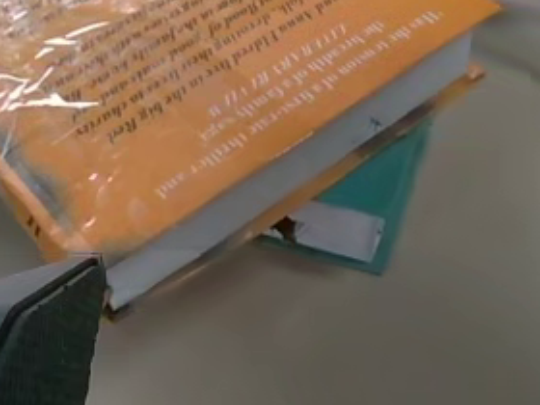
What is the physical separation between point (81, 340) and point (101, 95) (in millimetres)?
158

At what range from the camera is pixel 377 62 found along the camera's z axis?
23.5 centimetres

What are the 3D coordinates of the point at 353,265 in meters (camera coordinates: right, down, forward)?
(0.028, 0.021, 0.254)

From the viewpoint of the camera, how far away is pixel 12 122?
23.6 cm

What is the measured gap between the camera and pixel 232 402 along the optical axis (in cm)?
22.5

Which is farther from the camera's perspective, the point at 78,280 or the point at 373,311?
the point at 373,311

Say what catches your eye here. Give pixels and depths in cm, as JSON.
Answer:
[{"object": "book", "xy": [149, 53], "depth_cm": 24.8}]

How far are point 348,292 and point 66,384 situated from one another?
0.17 m

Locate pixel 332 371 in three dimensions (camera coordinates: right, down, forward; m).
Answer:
(0.019, 0.051, 0.230)

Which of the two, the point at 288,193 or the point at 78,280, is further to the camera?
the point at 288,193

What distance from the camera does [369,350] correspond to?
0.766ft

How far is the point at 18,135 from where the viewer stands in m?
0.23

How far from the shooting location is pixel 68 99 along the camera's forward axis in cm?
24.0

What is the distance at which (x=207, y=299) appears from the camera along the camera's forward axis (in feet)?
0.82

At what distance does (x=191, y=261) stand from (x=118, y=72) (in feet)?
0.21

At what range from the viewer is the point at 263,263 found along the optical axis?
0.841ft

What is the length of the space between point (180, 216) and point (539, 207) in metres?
0.13

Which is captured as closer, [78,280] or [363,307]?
[78,280]
